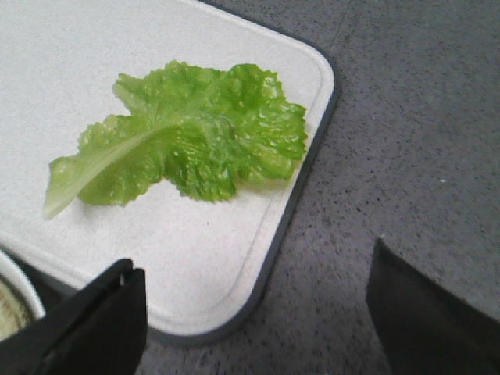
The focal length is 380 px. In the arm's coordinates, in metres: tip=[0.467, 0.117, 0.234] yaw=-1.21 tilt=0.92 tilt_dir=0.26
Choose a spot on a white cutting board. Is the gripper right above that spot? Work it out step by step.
White cutting board: pixel (200, 251)
Where the gripper would land: (232, 342)
Gap right in the picture: about -0.019 m
Gap up in the picture: about 0.047 m
Picture right, in the arm's axes = (cos(yaw), sin(yaw)) = (cos(-1.21), sin(-1.21)) = (0.353, -0.936)
Picture up, in the arm's axes = (-sin(yaw), cos(yaw)) = (0.936, 0.353)
Move = gap right * picture right + gap up * picture up = -0.019 * (0.353, -0.936) + 0.047 * (0.936, 0.353) = (0.037, 0.034) m
Target = tip + move = (0.467, 0.117) + (0.037, 0.034) = (0.504, 0.151) m
Distance to move = sqrt(0.037^2 + 0.034^2) = 0.050 m
Lined up (within 0.02 m)? 0.050 >= 0.02, so no
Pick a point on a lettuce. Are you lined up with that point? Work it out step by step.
Lettuce: pixel (208, 130)
Where the gripper would land: (232, 342)
Gap right in the picture: about -0.018 m
Gap up in the picture: about 0.111 m
Picture right, in the arm's axes = (cos(yaw), sin(yaw)) = (cos(-1.21), sin(-1.21)) = (0.353, -0.936)
Picture up, in the arm's axes = (-sin(yaw), cos(yaw)) = (0.936, 0.353)
Move = gap right * picture right + gap up * picture up = -0.018 * (0.353, -0.936) + 0.111 * (0.936, 0.353) = (0.098, 0.056) m
Target = tip + move = (0.467, 0.117) + (0.098, 0.056) = (0.565, 0.173) m
Distance to move = sqrt(0.098^2 + 0.056^2) = 0.113 m
Lined up (within 0.02 m)? 0.113 >= 0.02, so no
